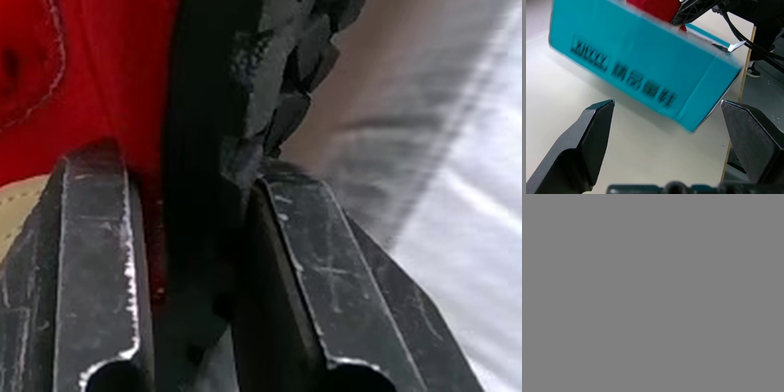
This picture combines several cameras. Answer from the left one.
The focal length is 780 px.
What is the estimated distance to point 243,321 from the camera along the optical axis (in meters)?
0.085

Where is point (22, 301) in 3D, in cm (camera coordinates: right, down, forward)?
(-2.1, 0.9, 6.8)

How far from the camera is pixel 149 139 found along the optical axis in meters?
0.082

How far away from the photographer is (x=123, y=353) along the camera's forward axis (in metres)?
0.061

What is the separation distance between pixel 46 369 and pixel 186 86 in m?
0.032

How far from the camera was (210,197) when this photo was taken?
84 millimetres

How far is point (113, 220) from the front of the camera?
7.5cm

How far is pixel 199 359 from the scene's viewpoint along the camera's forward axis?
0.316ft

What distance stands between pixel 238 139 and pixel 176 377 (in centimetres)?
3.4

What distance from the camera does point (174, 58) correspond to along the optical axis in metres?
0.077

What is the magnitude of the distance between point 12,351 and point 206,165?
0.094 ft

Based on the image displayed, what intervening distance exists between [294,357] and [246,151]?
23mm

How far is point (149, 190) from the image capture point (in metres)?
0.085

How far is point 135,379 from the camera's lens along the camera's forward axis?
6.2 cm

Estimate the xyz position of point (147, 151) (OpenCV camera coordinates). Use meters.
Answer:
(-0.012, -0.005, 0.083)

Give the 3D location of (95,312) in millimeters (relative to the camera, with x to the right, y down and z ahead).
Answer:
(-14, 10, 65)
